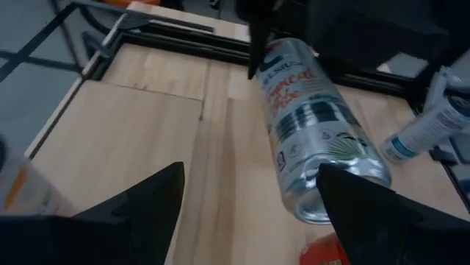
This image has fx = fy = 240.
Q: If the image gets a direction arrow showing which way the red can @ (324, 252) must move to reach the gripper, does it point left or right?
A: left
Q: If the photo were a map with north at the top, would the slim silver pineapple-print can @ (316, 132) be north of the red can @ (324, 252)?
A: yes
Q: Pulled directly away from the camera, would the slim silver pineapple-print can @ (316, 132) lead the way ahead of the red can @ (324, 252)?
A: no
